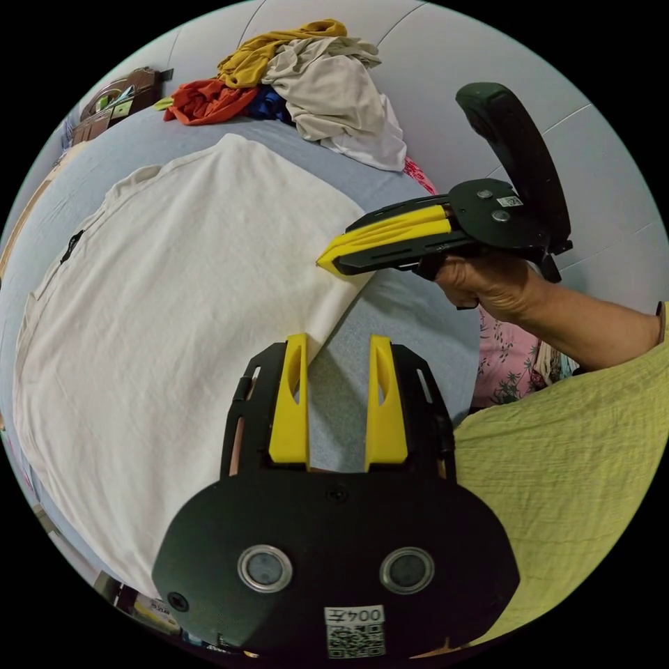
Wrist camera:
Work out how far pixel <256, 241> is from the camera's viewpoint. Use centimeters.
22.1 centimetres

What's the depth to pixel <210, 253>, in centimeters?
19.7 centimetres

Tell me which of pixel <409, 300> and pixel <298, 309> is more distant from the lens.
pixel <409, 300>

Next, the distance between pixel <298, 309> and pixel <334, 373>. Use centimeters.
8.8 centimetres

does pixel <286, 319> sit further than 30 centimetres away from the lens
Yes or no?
no

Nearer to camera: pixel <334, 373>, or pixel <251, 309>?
pixel <251, 309>

